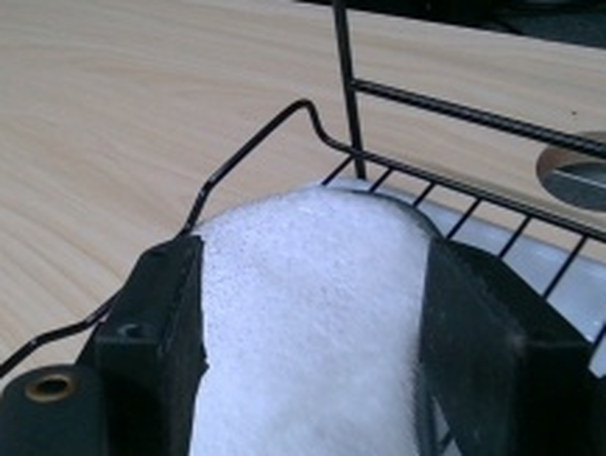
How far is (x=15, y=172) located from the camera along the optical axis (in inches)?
13.15

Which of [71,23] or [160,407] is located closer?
[160,407]

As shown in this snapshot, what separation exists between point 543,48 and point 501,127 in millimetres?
147

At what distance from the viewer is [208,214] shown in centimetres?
27.8

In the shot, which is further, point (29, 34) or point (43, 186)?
point (29, 34)

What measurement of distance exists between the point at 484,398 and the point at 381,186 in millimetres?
187

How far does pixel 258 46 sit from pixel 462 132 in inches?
5.91

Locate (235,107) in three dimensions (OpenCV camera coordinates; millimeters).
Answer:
(-37, -66, 332)

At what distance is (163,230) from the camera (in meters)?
0.28

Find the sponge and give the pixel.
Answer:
[305,325]

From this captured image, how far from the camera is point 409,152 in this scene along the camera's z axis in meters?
0.28

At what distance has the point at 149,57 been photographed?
0.39 meters

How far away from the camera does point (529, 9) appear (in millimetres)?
1408

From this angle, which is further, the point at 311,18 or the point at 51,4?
the point at 51,4

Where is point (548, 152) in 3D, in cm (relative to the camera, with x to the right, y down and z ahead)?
(10.3, -3.2, 26.5)

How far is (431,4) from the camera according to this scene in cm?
129.4

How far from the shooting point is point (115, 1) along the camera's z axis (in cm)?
46.3
